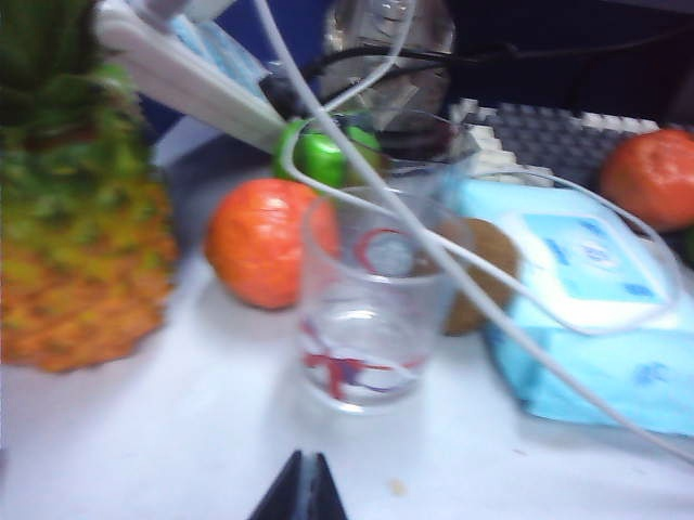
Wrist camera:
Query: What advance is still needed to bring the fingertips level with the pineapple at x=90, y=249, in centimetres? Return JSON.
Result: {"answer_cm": 12.2}
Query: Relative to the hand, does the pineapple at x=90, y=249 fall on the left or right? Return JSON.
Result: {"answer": "left"}
